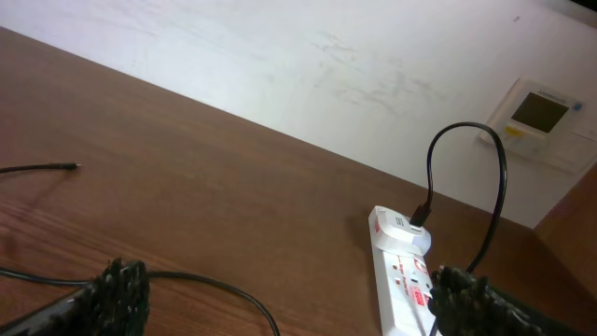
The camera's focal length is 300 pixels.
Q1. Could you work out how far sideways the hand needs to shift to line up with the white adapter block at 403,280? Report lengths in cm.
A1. right 11.8

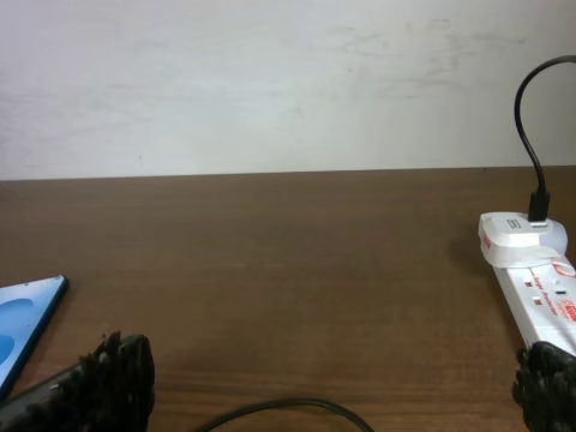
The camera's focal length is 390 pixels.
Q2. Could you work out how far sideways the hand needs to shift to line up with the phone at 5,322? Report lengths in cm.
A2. left 30.1

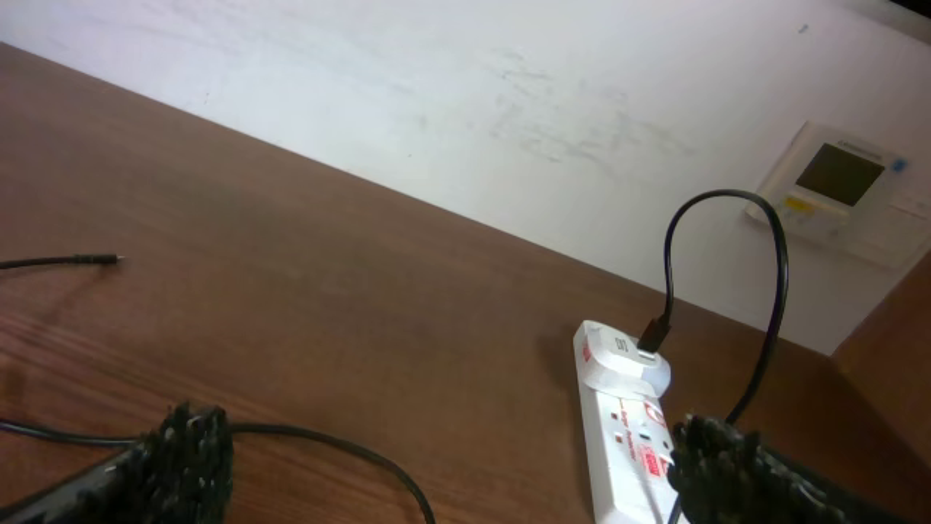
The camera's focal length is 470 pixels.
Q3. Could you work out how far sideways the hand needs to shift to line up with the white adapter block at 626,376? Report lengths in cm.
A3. right 12.4

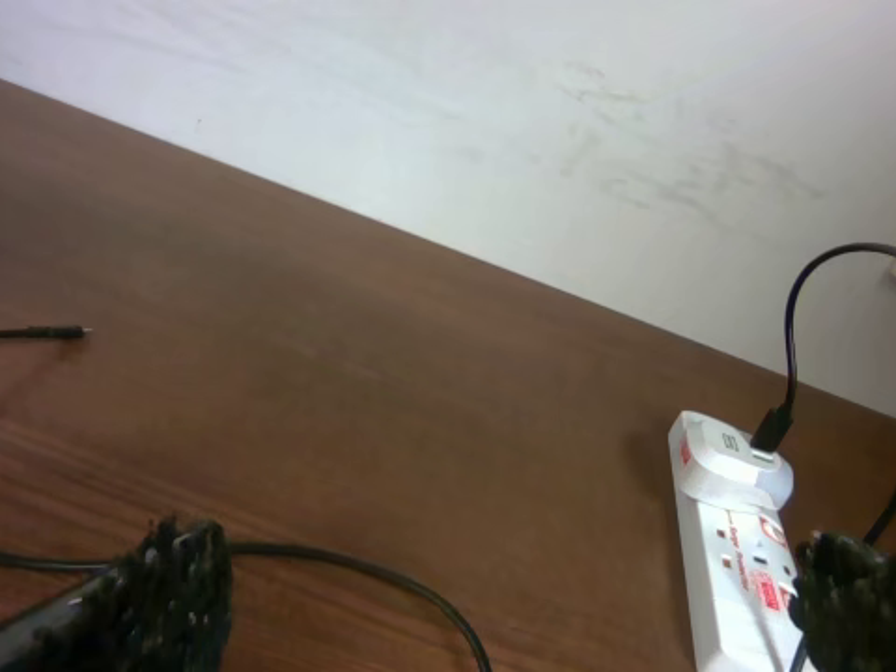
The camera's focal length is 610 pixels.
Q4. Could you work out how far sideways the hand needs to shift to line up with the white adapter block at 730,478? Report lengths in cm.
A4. right 12.1

